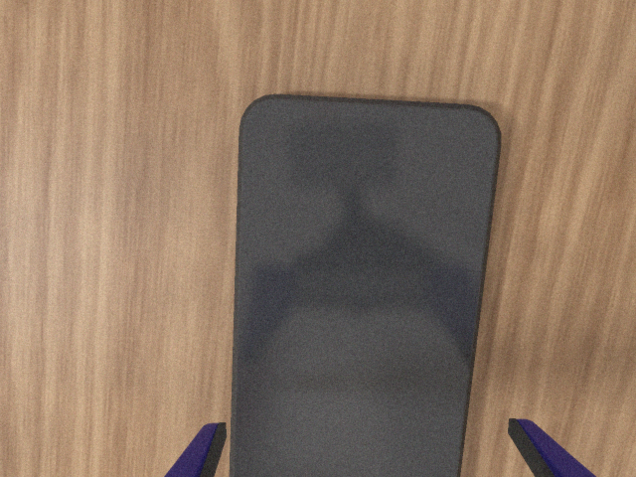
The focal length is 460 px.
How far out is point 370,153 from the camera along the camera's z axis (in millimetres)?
129

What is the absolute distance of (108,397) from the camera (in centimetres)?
15.5

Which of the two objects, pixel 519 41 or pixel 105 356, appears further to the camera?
pixel 105 356

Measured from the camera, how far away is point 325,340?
13.9cm

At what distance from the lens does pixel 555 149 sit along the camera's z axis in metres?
0.134

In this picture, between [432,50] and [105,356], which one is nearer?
[432,50]

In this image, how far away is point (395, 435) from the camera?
0.143 m

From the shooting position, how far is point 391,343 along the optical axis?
0.138 meters

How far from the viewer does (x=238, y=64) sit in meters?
0.135

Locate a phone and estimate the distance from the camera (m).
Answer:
(358,284), 0.135 m

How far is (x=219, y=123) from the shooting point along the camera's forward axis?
0.138 m

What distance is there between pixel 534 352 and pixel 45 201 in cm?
15.9

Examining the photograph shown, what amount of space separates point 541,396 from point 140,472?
13.6 cm

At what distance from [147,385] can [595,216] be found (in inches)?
5.89

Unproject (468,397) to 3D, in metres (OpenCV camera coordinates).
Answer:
(0.046, 0.048, 0.141)

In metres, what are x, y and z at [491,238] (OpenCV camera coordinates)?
(0.052, 0.000, 0.139)

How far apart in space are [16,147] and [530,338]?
0.554 ft
